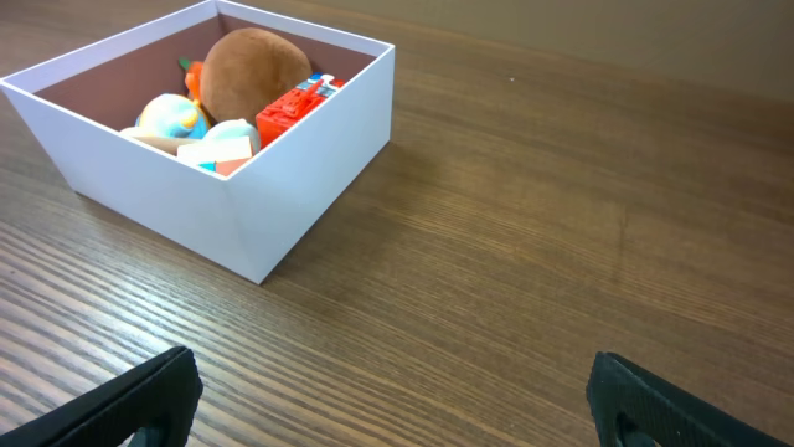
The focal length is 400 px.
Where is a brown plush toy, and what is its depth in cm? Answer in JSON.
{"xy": [257, 66], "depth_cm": 31.6}
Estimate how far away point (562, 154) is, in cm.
38.5
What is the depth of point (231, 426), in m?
0.21
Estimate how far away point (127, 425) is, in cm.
7.0
